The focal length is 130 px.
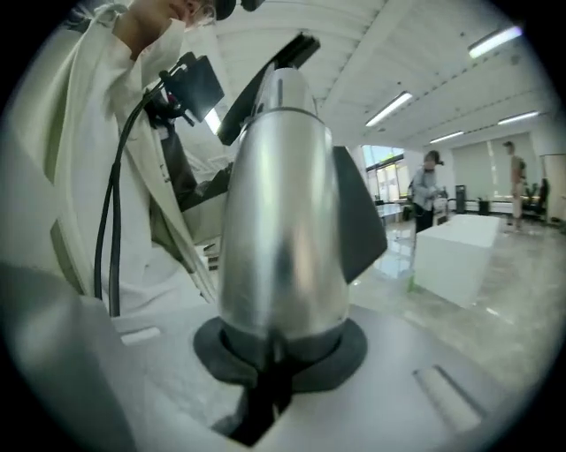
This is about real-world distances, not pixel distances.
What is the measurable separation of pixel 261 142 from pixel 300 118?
28mm

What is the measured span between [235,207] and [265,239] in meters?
0.024

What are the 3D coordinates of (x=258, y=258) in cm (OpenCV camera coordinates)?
(-1.1, 1.4, 5.5)

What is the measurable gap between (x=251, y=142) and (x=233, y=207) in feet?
0.129

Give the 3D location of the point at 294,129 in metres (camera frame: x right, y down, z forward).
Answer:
(0.006, -0.053, 0.064)

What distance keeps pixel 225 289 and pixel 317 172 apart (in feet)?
0.246

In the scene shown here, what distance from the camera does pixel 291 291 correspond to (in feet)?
0.170

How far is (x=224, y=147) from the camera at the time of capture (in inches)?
110.33

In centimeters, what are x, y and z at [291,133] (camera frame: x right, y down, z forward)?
(0.4, -4.9, 6.3)

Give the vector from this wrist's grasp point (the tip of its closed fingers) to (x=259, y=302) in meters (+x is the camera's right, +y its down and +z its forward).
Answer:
(-0.004, -0.020, -0.053)

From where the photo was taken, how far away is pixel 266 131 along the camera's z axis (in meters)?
0.065

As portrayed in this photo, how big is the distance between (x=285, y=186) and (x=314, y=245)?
2.9cm

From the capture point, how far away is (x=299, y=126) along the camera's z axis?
64 mm

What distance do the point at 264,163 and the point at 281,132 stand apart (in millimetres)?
21

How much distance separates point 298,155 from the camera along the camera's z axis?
0.061 metres

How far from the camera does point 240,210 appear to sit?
0.062 metres

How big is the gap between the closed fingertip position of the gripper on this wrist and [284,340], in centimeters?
5.6

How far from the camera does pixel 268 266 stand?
2.11 inches

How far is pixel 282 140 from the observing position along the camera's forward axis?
62 millimetres

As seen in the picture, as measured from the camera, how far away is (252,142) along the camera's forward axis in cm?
6.7
